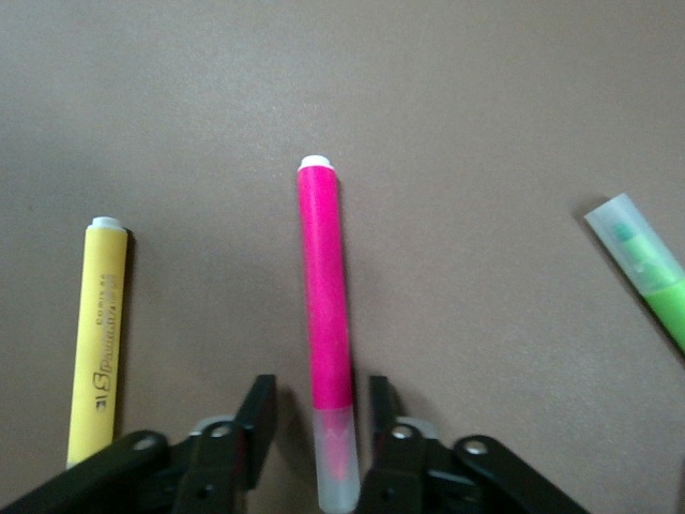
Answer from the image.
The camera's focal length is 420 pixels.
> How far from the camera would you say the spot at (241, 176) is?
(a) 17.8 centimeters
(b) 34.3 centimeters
(a) 17.8 centimeters
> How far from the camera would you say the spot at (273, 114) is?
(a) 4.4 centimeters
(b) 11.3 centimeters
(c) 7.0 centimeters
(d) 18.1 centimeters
(d) 18.1 centimeters
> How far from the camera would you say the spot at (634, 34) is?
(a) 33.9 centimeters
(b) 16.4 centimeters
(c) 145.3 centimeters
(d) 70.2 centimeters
(b) 16.4 centimeters
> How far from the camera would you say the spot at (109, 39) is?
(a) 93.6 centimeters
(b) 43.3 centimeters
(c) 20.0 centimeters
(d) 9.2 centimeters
(c) 20.0 centimeters
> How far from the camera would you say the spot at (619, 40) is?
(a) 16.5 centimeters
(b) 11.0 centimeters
(a) 16.5 centimeters
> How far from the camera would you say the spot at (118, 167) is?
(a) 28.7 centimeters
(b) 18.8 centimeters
(b) 18.8 centimeters
